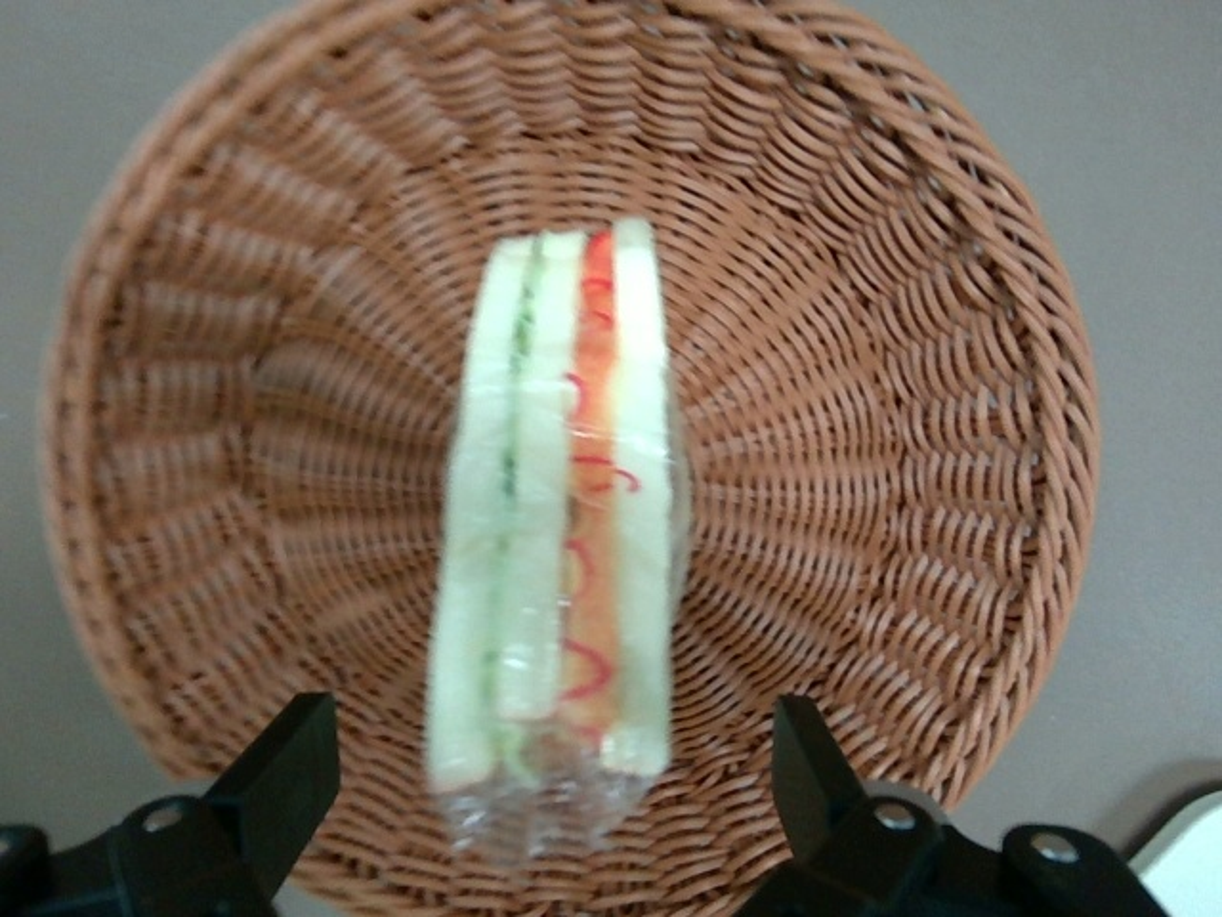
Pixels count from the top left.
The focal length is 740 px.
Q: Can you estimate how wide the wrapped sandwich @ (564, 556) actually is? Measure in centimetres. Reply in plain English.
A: 5.3 cm
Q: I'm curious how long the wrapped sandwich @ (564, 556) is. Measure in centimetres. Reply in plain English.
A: I'd guess 15.1 cm.
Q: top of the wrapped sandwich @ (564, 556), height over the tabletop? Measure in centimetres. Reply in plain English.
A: Its top is 12.1 cm up.
